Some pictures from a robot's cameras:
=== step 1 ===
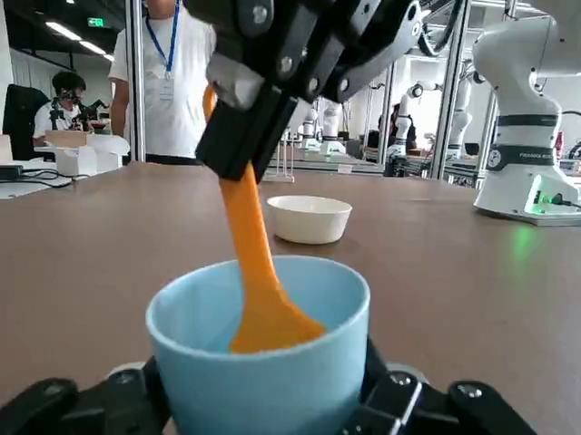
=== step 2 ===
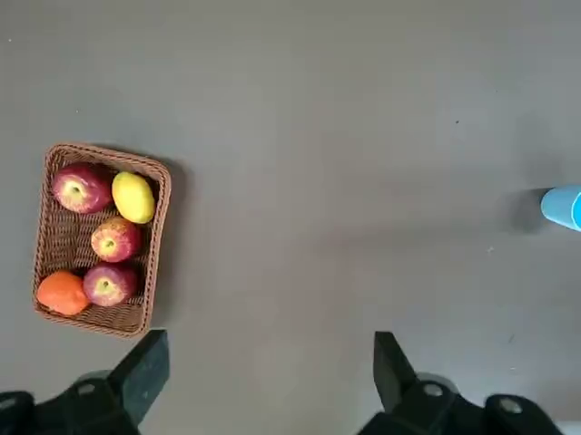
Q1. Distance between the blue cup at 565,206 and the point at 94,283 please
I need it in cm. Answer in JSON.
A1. {"estimate_cm": 73}

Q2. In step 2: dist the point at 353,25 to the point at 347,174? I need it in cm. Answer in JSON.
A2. {"estimate_cm": 23}

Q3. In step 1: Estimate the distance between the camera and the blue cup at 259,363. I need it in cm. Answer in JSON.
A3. {"estimate_cm": 8}

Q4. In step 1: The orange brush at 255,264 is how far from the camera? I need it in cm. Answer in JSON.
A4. {"estimate_cm": 13}

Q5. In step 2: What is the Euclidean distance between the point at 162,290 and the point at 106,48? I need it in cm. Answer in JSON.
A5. {"estimate_cm": 41}

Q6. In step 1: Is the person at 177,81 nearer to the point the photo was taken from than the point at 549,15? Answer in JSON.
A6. {"estimate": false}

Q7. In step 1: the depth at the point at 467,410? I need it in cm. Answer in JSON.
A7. {"estimate_cm": 9}

